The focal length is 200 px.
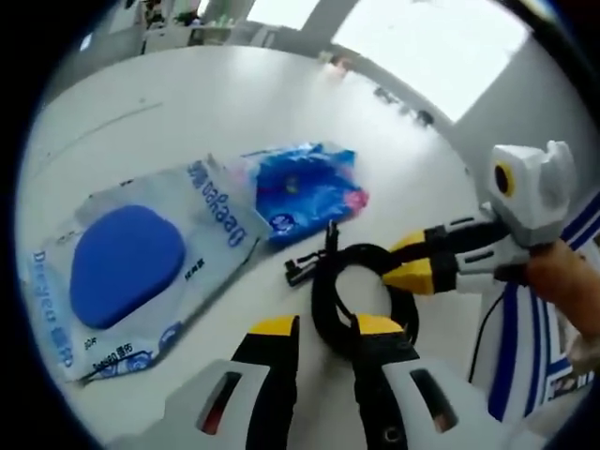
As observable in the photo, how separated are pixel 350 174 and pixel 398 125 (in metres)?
0.540

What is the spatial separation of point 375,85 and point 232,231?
1.468 meters

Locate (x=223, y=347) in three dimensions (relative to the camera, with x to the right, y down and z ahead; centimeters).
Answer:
(-6.1, 7.3, 10.0)

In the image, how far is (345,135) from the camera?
32.3cm

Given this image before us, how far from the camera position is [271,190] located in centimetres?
16.1

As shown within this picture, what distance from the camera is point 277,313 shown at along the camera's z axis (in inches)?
5.06

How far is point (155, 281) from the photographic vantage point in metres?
0.091

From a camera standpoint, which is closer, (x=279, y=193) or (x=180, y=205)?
(x=180, y=205)

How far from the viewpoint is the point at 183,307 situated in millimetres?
95

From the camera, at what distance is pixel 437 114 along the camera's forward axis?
4.731 ft

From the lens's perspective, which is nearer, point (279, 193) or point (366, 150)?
point (279, 193)

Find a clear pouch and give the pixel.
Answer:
(141, 262)

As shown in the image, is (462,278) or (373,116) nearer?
(462,278)

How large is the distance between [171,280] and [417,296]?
231mm

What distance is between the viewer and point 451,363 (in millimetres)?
165

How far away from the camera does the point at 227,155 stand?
183 mm

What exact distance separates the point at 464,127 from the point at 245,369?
2152 millimetres

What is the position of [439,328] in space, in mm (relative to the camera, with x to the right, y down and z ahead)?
(143, 116, 185)
